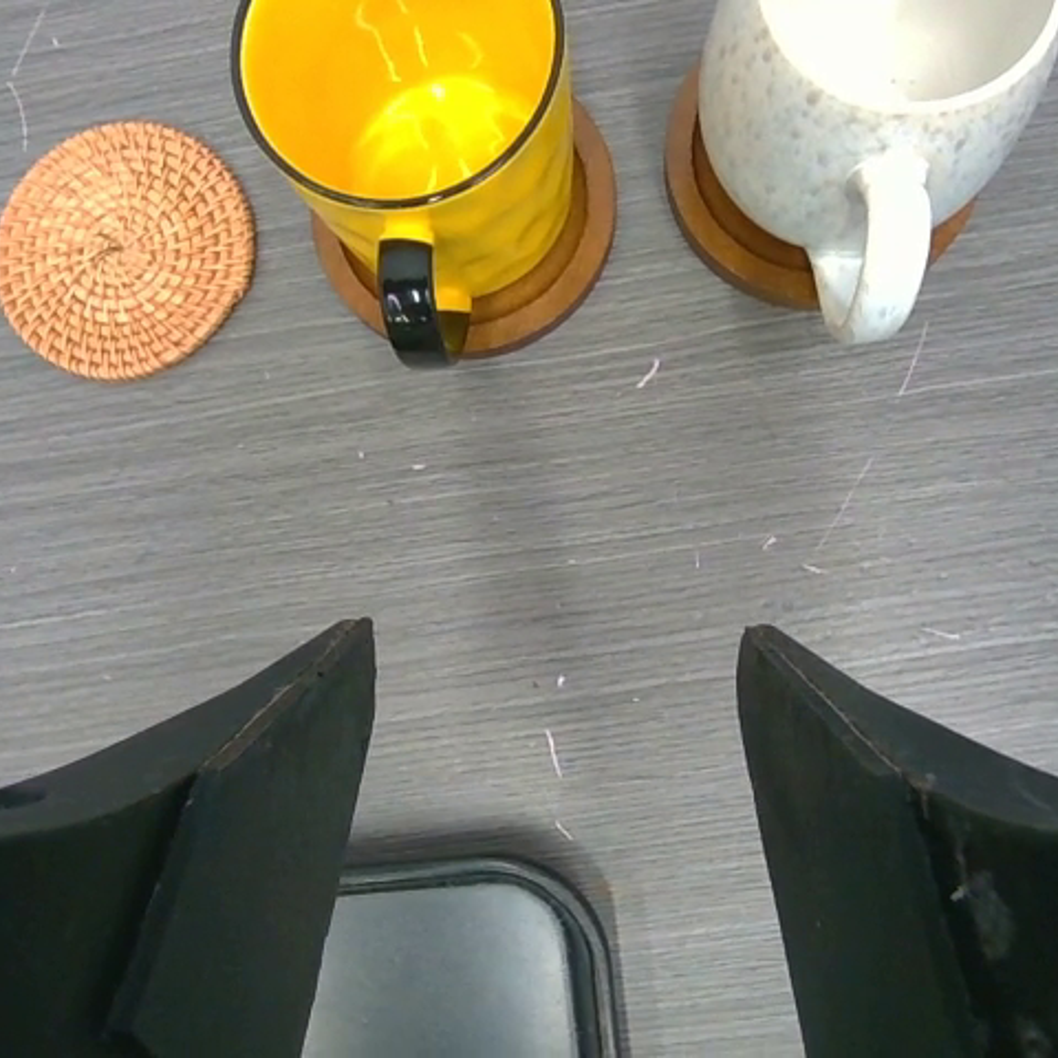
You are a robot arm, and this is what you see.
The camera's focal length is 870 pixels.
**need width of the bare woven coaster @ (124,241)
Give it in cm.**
10 cm.

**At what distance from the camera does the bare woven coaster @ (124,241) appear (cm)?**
32 cm.

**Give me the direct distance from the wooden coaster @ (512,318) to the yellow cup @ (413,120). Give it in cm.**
7 cm.

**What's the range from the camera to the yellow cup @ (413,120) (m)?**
0.29 m.

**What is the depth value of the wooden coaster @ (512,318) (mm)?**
299 mm.

